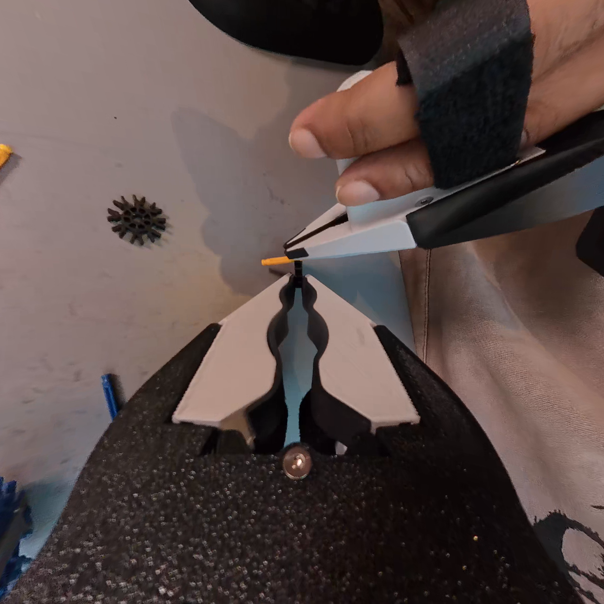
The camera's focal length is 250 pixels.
Input: Which of these is closer to the viewer: the spot at (x=284, y=299) or the spot at (x=353, y=420)?
Output: The spot at (x=353, y=420).
Input: How much more distant than the spot at (x=155, y=434) is the spot at (x=511, y=428)?
Output: 9 centimetres.
Input: Quick check: how far is the spot at (x=353, y=420) from the spot at (x=108, y=127)?
Output: 16 centimetres.
